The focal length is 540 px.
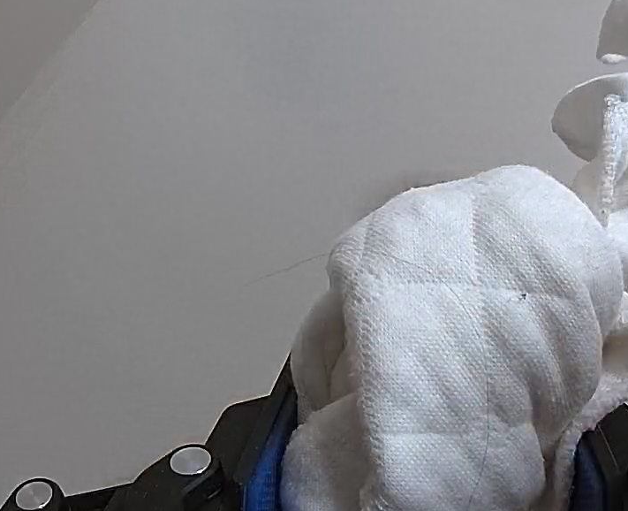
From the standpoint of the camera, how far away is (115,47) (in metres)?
0.332

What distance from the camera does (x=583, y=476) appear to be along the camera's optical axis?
0.246 feet

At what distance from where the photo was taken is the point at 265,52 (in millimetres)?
293

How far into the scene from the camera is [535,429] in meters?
0.074

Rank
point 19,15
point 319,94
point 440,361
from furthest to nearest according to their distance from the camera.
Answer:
point 19,15 → point 319,94 → point 440,361

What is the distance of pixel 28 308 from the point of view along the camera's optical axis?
252mm

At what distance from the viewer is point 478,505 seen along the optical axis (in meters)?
0.070

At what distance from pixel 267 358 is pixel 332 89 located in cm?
13.9

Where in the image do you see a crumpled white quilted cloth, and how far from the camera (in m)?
(480,378), 0.071 m

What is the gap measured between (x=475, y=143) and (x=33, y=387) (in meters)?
0.239

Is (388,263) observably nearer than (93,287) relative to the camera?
Yes

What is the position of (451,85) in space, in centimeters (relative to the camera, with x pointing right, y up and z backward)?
(6.6, 8.5, -25.5)

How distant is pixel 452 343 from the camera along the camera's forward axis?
0.072 metres

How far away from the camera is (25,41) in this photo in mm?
328

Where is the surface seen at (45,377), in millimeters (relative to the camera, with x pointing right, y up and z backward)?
(-130, -57, -233)

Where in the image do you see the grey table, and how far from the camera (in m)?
(251, 95), 0.279 m

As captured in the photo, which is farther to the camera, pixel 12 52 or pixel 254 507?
pixel 12 52

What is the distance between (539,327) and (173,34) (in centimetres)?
31.7

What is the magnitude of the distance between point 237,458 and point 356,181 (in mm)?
173
